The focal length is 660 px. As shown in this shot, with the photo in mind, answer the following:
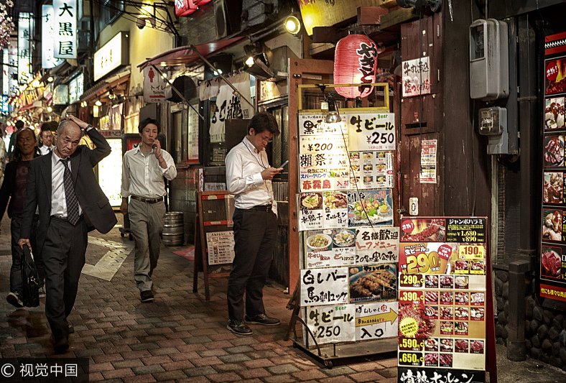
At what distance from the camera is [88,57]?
29906 mm

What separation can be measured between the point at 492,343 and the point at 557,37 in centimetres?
303

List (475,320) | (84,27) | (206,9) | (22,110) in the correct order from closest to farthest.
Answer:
(475,320), (206,9), (84,27), (22,110)

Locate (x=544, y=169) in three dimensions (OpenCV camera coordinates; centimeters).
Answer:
(262, -22, 657)

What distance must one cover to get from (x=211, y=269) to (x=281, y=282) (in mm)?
1416

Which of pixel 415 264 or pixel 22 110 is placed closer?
pixel 415 264

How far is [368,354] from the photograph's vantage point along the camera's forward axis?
265 inches

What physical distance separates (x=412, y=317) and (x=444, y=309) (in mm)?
285

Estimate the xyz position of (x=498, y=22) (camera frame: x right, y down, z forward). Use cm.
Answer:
(227, -178, 691)

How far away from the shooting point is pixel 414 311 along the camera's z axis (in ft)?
18.5

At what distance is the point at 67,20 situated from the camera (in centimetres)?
2922

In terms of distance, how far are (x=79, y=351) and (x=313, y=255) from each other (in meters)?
2.77

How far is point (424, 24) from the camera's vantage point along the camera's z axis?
8.02 m

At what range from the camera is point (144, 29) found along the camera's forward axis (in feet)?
68.0

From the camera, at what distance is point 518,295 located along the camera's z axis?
22.2ft

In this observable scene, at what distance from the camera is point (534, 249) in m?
6.82

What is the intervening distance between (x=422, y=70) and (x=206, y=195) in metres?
3.83

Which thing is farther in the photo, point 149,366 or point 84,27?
point 84,27

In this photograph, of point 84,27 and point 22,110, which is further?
point 22,110

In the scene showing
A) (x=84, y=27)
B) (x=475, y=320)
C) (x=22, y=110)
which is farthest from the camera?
(x=22, y=110)

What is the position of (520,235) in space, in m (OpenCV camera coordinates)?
(2.52, 0.46, 6.96)

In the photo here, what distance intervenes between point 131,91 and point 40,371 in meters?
17.1

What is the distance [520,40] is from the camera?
687cm
